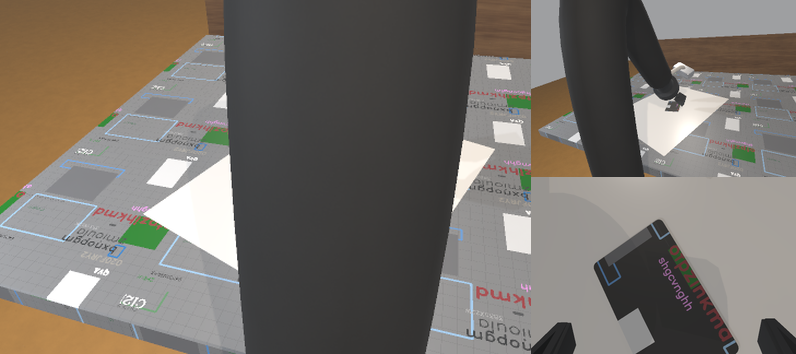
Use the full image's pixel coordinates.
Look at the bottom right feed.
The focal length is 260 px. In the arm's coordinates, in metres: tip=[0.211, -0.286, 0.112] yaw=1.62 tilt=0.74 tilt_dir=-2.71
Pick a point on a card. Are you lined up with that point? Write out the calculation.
Card: pixel (662, 301)
Going straight down, the gripper lands at: (690, 322)
Error right in the image ≈ -0.016 m
Error up in the image ≈ 0.012 m
Image right, in the arm's axes = (cos(yaw), sin(yaw)) = (cos(1.62), sin(1.62)) = (-0.049, 0.999)
Image up, in the arm's axes = (-sin(yaw), cos(yaw)) = (-0.999, -0.049)
Move = error right × image right + error up × image up = -0.016 × (-0.049, 0.999) + 0.012 × (-0.999, -0.049) = (-0.011, -0.017) m
Goal = tip + move = (0.211, -0.286) + (-0.011, -0.017) = (0.200, -0.303) m
Length of the move = √((-0.011)² + (-0.017)²) = 0.02025 m
Lined up (within 0.02 m)? 0.02025 ≥ 0.02, so no
